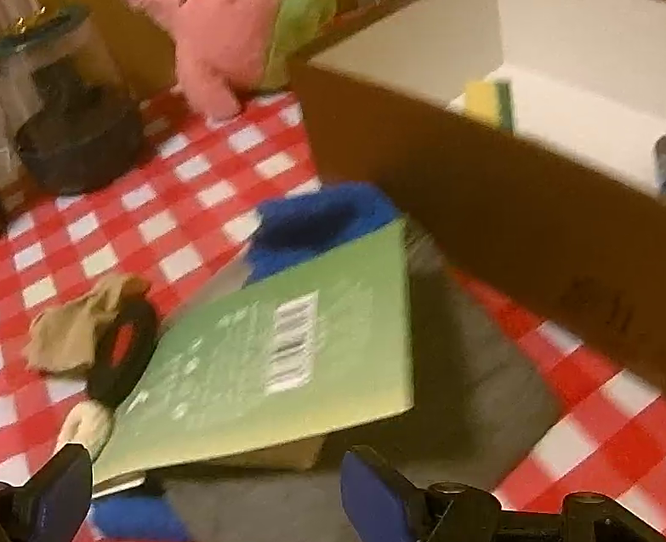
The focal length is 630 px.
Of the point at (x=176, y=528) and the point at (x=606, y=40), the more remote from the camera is the point at (x=606, y=40).
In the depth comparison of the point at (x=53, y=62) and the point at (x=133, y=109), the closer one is the point at (x=53, y=62).
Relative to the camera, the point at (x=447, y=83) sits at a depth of 20.5 inches.
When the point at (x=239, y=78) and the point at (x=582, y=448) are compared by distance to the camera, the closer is the point at (x=582, y=448).
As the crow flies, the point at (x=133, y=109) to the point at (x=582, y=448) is 18.3 inches.
